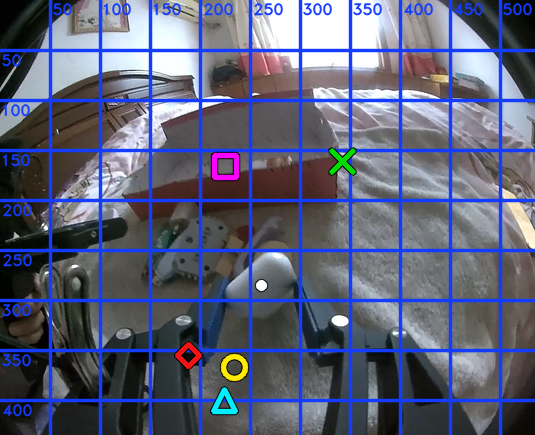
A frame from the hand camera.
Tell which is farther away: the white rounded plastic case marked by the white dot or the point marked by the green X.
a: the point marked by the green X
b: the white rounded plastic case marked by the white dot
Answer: a
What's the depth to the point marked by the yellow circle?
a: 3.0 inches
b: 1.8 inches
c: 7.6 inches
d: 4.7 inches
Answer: d
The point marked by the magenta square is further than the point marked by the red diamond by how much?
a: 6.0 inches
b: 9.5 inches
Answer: b
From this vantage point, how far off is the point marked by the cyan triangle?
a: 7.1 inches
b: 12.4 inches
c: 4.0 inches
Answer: c
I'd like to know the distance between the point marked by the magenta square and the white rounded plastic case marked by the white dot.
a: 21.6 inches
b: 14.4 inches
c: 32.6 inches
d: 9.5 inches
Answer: d
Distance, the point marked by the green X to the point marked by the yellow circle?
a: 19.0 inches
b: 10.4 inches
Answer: b
